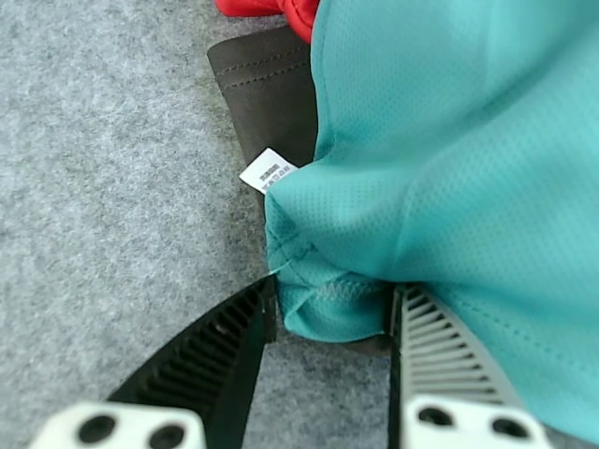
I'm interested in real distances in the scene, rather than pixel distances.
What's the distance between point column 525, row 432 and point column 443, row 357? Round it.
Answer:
1 in
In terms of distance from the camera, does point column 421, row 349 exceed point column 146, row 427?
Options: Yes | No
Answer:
Yes
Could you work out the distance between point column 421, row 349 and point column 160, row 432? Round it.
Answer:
2 in
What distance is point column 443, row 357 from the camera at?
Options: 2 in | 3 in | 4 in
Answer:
4 in
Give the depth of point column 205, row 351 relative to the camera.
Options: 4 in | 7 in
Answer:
4 in
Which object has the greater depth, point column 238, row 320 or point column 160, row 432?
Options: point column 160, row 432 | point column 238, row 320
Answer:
point column 238, row 320
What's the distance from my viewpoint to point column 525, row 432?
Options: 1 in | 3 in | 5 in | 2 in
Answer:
3 in
